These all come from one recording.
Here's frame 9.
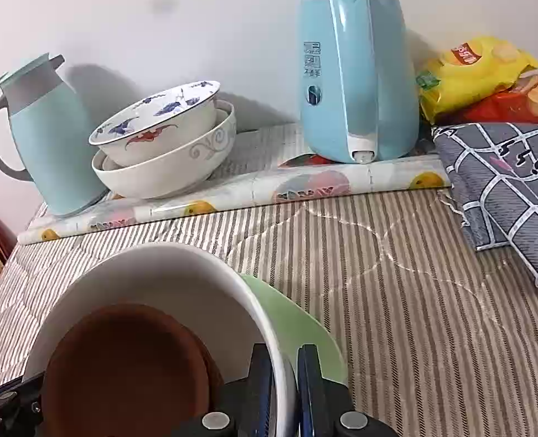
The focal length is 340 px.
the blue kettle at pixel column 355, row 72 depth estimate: 26.3 centimetres.
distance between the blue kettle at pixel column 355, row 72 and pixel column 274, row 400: 25.9 centimetres.
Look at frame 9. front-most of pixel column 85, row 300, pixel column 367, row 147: Pixel column 85, row 300.
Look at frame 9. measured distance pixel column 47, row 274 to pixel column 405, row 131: 48.3 centimetres.
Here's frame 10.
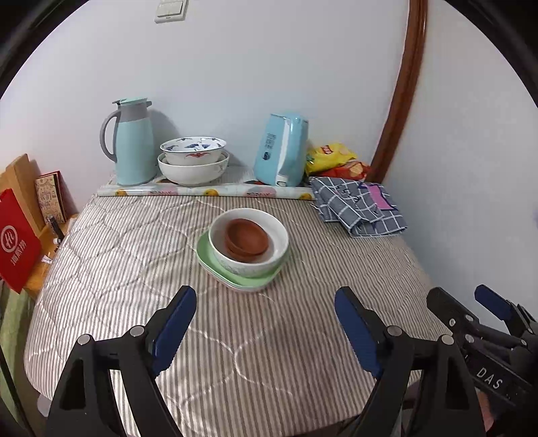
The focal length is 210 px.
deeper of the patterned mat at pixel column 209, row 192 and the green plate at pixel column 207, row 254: The patterned mat.
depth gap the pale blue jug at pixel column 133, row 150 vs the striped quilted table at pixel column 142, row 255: 8.7 centimetres.
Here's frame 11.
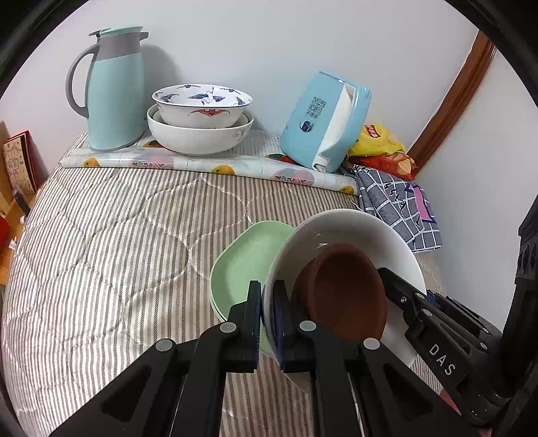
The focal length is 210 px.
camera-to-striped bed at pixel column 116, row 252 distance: 21.2 centimetres.
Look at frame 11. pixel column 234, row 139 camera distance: 30.6 centimetres.
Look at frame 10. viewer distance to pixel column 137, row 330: 7.0 centimetres.
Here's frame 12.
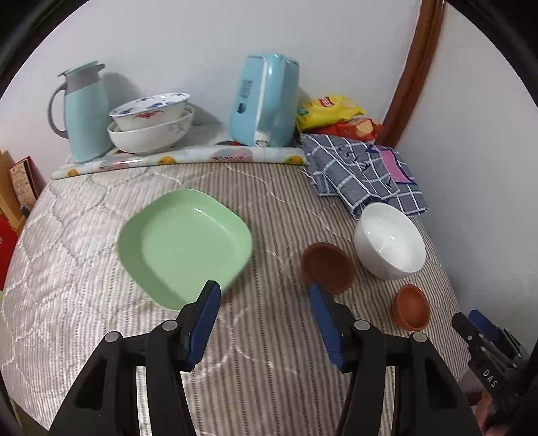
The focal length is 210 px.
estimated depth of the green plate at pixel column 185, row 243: 24.2 centimetres.
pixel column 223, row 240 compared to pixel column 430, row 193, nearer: Pixel column 223, row 240.
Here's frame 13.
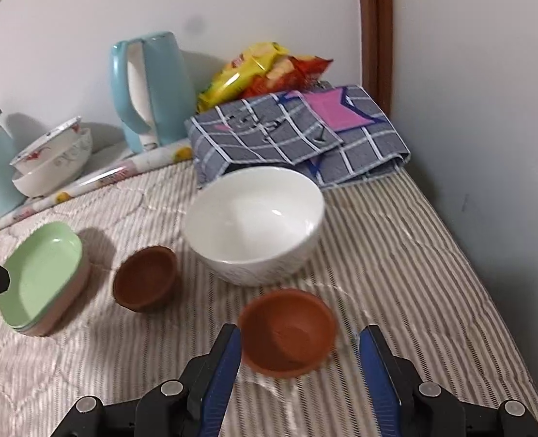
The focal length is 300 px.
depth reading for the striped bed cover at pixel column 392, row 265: 25.9 centimetres.
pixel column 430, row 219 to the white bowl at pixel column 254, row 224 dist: 19.1 centimetres.
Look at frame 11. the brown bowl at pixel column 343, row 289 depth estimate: 12.6 centimetres.
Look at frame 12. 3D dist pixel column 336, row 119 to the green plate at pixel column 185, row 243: 42.2 centimetres.
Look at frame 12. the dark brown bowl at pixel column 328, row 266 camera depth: 25.6 centimetres.
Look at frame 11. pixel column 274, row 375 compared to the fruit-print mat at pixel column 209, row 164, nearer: Pixel column 274, row 375.
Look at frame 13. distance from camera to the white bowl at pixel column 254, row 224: 29.3 centimetres.
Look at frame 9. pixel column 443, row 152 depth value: 30.2 centimetres.
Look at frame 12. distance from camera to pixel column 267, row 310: 22.5 centimetres.
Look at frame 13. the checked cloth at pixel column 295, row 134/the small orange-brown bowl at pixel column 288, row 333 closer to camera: The small orange-brown bowl.
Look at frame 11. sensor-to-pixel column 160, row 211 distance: 26.3 centimetres.
